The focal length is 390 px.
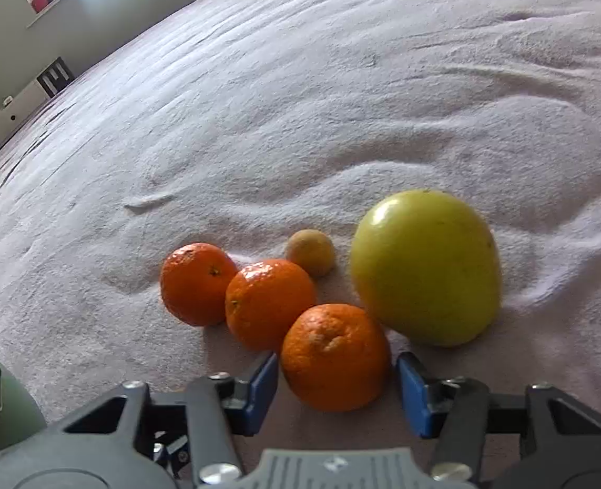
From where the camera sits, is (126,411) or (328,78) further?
(328,78)

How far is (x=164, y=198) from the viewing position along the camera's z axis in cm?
33.3

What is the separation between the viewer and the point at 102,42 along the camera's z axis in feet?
5.865

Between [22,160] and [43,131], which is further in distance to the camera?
[43,131]

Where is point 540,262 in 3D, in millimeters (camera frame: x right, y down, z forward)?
(114, 8, 163)

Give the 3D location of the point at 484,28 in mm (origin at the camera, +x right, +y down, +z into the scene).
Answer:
(178, -221, 322)

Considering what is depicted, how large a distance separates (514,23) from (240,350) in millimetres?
390

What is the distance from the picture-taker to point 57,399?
0.245 meters

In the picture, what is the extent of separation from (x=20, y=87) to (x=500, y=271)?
2557mm

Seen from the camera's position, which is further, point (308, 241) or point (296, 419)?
point (308, 241)

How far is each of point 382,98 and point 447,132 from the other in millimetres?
73

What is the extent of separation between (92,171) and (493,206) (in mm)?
497

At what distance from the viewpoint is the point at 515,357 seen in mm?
142

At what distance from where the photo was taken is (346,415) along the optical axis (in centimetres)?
16.0

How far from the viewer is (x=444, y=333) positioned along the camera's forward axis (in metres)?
0.146

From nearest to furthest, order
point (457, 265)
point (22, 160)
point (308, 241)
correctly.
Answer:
point (457, 265), point (308, 241), point (22, 160)

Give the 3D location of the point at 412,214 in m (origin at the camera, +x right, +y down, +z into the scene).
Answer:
(0.043, -0.012, 0.150)

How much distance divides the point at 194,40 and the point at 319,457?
0.841 m

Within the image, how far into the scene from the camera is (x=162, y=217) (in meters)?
0.314

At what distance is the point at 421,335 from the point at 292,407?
0.228 feet

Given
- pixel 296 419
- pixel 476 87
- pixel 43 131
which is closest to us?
pixel 296 419

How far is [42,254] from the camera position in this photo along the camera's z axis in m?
0.407

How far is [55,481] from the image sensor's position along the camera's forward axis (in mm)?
48
